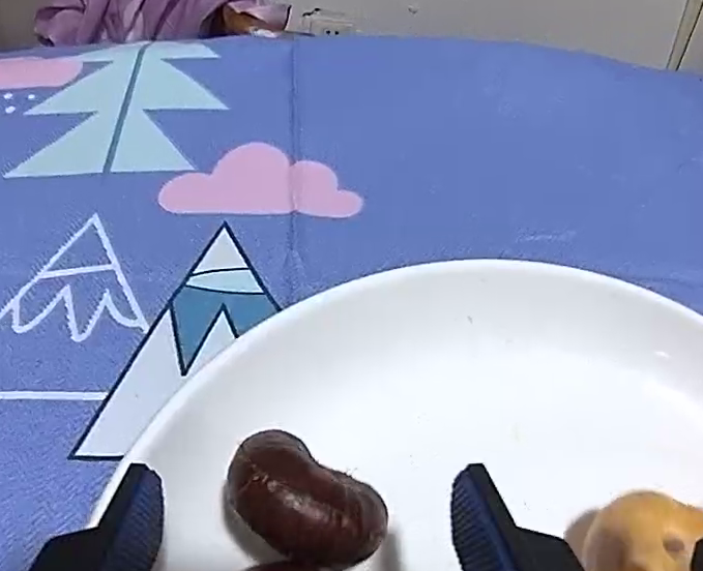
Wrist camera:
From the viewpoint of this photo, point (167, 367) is 20 cm away.
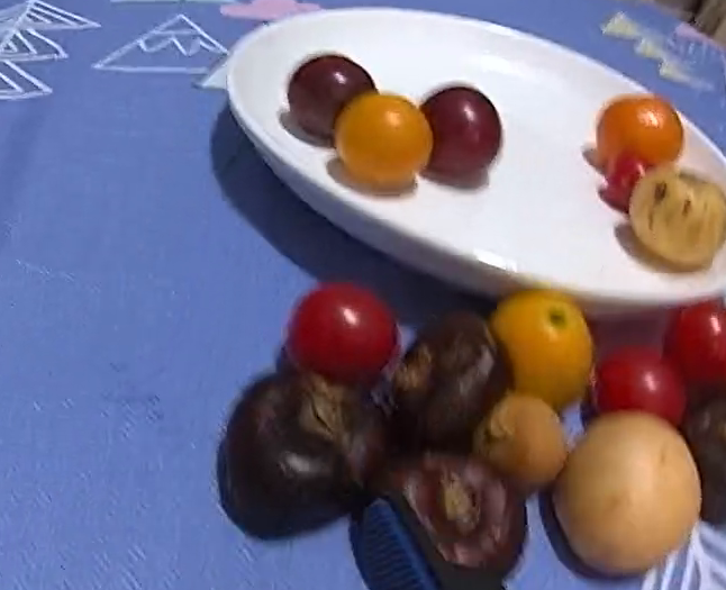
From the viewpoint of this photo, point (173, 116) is 32 cm away.
